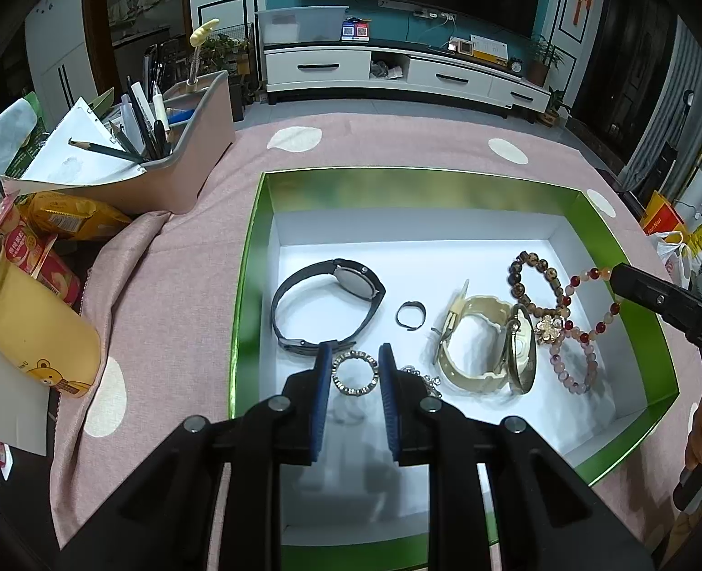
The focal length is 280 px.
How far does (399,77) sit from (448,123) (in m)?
1.440

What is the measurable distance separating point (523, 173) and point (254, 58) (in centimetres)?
168.9

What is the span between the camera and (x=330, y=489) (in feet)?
0.417

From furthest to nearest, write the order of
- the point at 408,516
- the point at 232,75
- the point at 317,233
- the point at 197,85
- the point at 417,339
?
the point at 232,75
the point at 197,85
the point at 317,233
the point at 417,339
the point at 408,516

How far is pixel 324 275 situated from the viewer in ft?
0.671

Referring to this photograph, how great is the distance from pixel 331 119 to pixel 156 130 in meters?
0.234

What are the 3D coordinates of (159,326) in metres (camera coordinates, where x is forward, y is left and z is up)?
(0.175, 0.146, -0.032)

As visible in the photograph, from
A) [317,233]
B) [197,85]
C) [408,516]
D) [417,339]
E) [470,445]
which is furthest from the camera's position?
[197,85]

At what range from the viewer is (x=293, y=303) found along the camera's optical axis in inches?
7.50

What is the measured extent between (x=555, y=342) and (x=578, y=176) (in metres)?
0.380

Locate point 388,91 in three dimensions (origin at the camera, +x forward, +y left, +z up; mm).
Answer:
(1422, -233, 1199)

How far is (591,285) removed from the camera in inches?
7.26

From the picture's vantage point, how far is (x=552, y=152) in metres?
0.366

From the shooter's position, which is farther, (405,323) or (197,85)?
(197,85)

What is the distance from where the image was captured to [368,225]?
20.7 cm

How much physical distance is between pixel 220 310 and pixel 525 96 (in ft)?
7.536

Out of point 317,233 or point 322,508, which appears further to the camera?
point 317,233

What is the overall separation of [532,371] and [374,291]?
0.124 meters

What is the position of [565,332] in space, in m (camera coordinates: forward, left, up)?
(0.180, -0.178, -0.040)

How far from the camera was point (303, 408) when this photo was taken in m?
0.081

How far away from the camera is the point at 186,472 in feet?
0.154

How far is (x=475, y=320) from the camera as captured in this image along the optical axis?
0.623 feet

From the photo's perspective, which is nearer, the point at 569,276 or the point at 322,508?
the point at 322,508
